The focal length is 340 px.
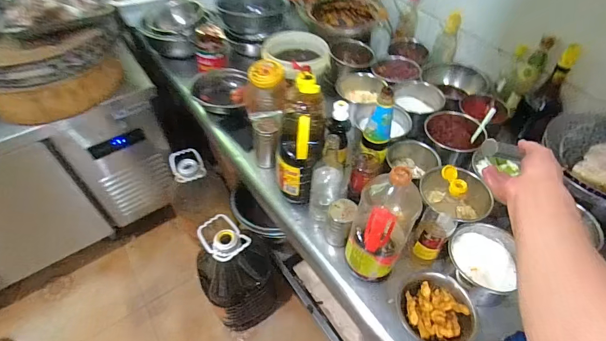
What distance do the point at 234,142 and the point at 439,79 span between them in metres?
0.745

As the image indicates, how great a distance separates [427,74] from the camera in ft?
4.027

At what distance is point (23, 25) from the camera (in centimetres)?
89.5

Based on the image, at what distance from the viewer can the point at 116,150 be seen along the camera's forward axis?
1257 millimetres

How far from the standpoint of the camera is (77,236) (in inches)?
57.99

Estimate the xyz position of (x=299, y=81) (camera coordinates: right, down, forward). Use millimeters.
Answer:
(-8, -179, 688)

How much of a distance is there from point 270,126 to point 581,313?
2.306 ft

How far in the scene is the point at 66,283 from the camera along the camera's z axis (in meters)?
1.474

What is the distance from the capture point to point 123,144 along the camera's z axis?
49.37 inches

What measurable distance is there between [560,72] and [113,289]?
176.4 cm

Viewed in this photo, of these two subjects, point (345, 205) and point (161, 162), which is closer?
point (345, 205)

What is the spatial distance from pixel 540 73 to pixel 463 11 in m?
0.320

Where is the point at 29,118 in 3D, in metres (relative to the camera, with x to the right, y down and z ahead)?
(-0.801, -0.153, 1.001)

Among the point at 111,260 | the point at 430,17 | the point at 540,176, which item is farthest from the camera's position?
the point at 111,260

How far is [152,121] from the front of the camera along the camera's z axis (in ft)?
4.124

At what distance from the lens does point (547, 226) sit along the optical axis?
0.379 meters

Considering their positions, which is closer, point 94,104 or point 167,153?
point 94,104

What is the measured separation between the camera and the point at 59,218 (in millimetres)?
1387

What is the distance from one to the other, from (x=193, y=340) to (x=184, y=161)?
69.7cm

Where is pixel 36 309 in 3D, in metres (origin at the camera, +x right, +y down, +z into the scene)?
(-1.088, 0.567, 1.404)

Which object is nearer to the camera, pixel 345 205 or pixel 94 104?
pixel 345 205

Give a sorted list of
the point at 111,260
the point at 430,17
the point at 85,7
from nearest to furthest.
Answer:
the point at 85,7
the point at 430,17
the point at 111,260

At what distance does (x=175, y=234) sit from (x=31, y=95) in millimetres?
792
